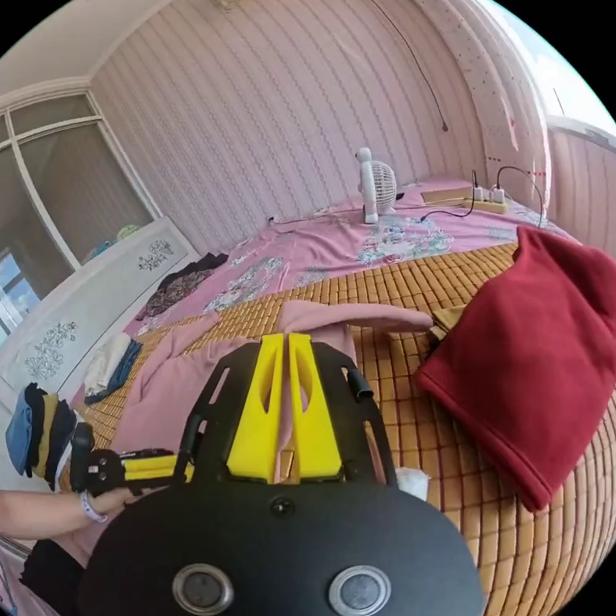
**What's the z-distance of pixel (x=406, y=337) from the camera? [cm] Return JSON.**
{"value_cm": 35.4}

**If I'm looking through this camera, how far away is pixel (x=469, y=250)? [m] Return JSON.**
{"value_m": 0.495}

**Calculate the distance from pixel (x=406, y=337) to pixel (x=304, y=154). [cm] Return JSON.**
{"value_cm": 149.2}

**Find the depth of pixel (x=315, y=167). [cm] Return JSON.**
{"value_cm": 138.7}

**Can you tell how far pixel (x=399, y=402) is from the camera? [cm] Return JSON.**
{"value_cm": 27.0}

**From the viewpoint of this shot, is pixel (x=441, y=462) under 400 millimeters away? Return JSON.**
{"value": true}

